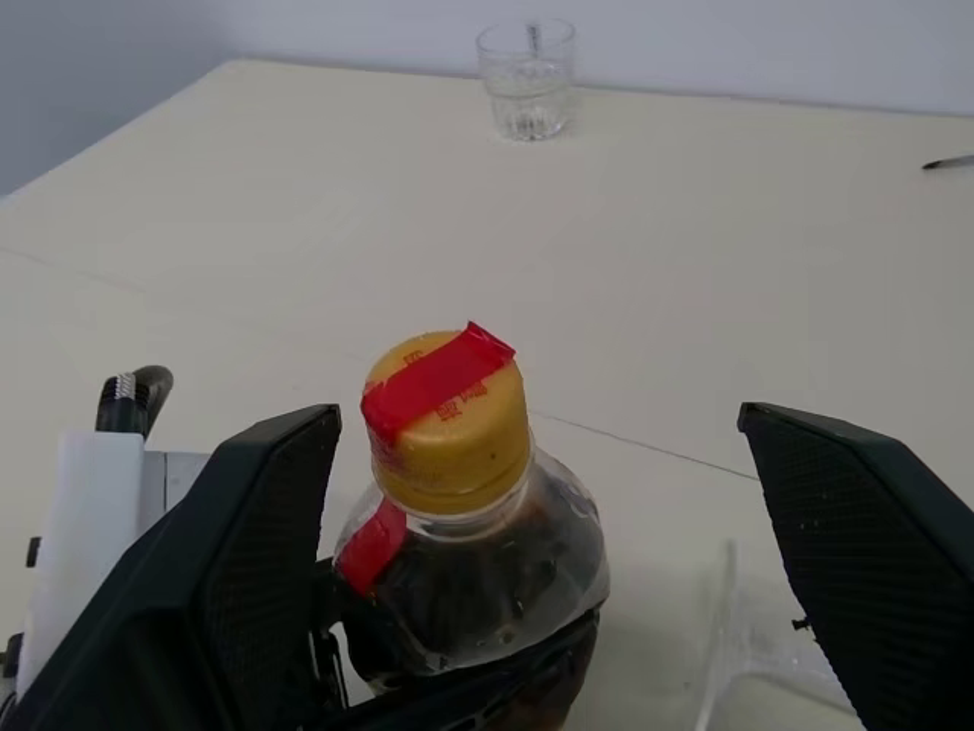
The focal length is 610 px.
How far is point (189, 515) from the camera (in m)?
0.065
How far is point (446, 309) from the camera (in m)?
0.384
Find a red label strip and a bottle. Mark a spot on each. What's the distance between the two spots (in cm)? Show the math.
Red label strip: at (475, 354), depth ≈ 10.0 cm
Bottle: at (472, 541), depth ≈ 10.7 cm
Gap in the image plane ≈ 3.3 cm
Depth gap = 10.7 - 10.0 = 0.7 cm
Distance = √(gap in the image plane² + depth gap²) = √(3.3² + 0.7²) = 3.4 cm
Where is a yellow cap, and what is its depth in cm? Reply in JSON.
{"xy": [461, 456], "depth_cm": 9.1}
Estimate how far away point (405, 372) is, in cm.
9.9
